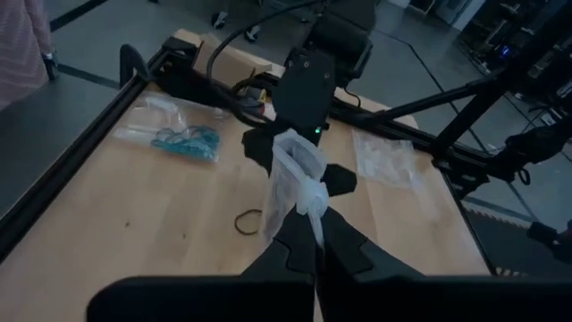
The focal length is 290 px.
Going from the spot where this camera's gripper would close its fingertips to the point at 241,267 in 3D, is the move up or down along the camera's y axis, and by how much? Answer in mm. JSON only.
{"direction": "down", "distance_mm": 117}

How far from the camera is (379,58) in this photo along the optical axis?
3720 mm

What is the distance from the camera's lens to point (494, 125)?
3511 millimetres

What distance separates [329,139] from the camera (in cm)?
66.2

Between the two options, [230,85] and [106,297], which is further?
[230,85]

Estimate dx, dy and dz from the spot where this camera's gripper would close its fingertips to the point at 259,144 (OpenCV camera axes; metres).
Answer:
(-0.044, -0.042, 0.240)

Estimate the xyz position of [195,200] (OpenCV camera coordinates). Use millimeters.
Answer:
(-135, 54, 420)

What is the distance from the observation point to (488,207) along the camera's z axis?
2168mm

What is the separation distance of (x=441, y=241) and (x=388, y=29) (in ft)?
17.429

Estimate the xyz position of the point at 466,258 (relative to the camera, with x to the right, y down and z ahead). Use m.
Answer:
(0.343, 0.183, 0.551)

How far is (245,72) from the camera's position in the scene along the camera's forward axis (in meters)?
0.525

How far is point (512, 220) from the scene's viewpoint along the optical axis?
2.173 meters

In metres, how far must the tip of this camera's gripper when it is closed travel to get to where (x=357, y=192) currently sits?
0.475

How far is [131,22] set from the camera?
2.135m

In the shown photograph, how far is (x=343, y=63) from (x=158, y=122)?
330mm

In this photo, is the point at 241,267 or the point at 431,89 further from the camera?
the point at 431,89

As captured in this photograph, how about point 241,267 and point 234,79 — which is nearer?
point 241,267

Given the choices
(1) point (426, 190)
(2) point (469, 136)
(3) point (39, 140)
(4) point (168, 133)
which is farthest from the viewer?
(2) point (469, 136)

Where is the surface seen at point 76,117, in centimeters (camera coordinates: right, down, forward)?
(-98.9, -21.5, 133.9)

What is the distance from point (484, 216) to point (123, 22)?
2955 millimetres

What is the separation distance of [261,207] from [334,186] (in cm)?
15.5

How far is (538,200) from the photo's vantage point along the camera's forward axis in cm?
257.5

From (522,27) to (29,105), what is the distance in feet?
22.479

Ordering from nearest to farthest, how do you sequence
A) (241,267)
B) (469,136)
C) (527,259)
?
(241,267) < (527,259) < (469,136)

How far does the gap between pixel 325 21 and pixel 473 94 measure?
0.518m

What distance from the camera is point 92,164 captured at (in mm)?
399

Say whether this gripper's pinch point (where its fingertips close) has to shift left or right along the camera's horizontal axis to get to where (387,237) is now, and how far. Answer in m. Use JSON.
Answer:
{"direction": "right", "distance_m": 0.167}
